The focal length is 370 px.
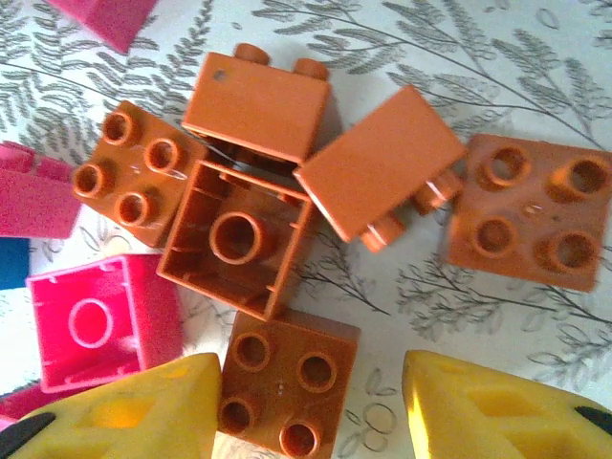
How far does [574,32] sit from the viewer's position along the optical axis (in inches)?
4.00

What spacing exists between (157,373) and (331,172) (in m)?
0.056

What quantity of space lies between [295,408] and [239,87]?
77 millimetres

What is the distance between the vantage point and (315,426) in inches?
3.38

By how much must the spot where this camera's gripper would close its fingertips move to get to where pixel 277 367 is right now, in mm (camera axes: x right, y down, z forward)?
(-9, -2, -2)

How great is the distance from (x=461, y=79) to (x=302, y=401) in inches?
3.83

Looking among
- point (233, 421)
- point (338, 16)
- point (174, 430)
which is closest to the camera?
point (174, 430)

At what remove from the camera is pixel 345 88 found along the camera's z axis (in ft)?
0.370

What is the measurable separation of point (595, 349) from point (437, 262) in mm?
45

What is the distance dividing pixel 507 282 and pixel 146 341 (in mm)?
97

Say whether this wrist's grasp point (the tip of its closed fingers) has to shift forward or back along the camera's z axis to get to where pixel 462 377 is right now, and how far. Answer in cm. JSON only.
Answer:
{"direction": "back", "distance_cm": 1.8}

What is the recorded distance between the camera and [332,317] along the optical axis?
4.28 inches

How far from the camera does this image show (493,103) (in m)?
0.104

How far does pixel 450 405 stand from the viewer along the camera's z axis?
65mm

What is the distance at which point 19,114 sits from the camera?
135mm

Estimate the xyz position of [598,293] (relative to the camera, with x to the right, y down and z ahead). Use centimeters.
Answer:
(7.6, 1.7, 9.6)

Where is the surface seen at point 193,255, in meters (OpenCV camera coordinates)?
(-0.031, 0.007, 0.102)

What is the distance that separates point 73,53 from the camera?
132 millimetres

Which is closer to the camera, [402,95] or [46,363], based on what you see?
[402,95]

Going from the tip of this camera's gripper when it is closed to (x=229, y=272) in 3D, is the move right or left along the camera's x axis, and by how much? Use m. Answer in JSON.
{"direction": "left", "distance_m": 0.023}

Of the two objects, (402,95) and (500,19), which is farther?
(500,19)

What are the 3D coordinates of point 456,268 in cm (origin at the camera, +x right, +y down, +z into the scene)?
(4.1, 1.1, 10.3)

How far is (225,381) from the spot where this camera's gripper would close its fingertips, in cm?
2.2

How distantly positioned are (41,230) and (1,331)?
0.044 metres

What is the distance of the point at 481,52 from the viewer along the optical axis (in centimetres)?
10.6

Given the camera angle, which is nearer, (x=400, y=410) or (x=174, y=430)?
(x=174, y=430)

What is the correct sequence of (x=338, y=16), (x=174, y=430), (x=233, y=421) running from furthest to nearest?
(x=338, y=16) → (x=233, y=421) → (x=174, y=430)
